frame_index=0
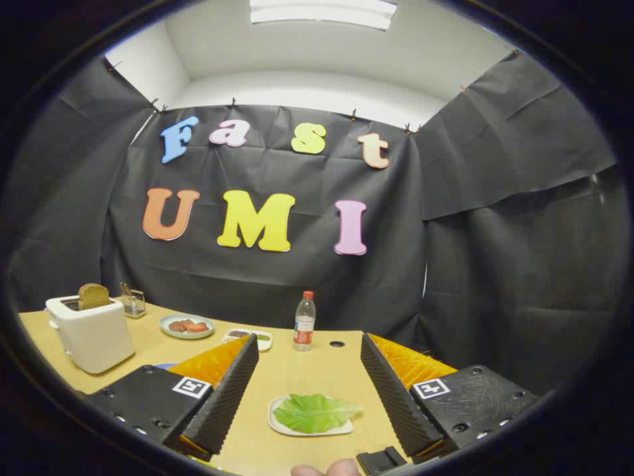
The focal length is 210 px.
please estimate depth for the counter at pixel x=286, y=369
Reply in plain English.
It's 46.7 centimeters away.
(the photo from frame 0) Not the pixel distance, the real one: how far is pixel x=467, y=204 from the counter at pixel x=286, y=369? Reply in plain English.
Approximately 100.0 centimeters.
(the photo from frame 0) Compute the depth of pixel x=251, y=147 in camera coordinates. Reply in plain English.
104.1 centimeters from the camera.
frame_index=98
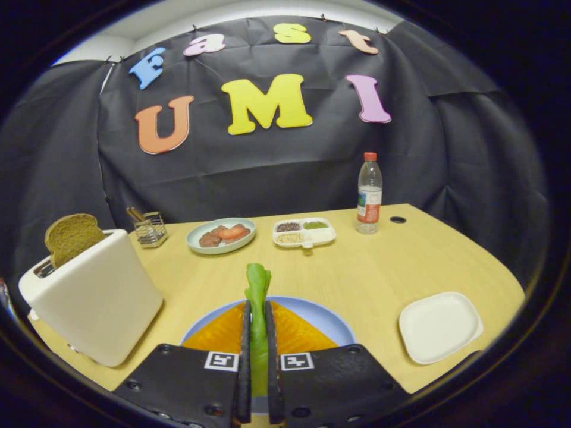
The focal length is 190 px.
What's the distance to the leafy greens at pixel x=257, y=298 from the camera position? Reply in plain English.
The camera is 13.5 centimeters from the leafy greens at pixel x=257, y=298.
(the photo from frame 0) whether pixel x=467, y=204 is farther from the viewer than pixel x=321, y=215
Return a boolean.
false
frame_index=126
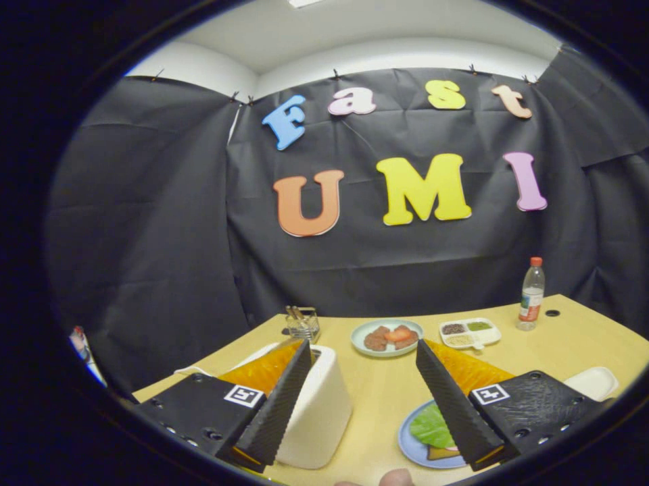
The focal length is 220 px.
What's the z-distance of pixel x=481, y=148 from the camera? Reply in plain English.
About 67.1 centimeters.
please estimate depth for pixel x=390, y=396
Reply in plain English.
Approximately 30.2 centimeters.
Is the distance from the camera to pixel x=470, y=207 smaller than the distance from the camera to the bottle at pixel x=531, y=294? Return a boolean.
false
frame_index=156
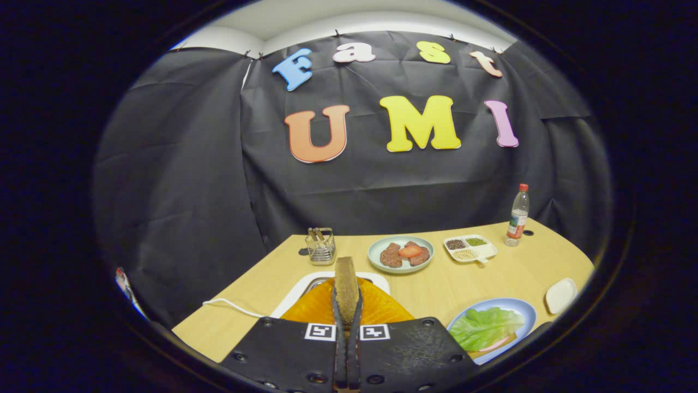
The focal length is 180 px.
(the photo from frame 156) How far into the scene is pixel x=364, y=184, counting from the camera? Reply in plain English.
79.9 centimeters.
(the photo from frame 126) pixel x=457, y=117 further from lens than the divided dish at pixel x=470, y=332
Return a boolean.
true
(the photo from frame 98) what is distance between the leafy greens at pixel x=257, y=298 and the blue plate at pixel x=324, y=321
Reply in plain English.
Estimated: 13.2 centimeters.
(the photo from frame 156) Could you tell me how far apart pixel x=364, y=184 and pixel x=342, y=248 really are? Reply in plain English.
roughly 34.4 centimeters
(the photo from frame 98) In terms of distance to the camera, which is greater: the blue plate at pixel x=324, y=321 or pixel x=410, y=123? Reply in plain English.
Pixel x=410, y=123 sits farther back.
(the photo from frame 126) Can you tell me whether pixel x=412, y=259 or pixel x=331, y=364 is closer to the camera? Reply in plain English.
Pixel x=331, y=364 is the nearer one.
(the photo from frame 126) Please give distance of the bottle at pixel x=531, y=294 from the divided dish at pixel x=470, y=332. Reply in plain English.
I get 21.3 centimeters.
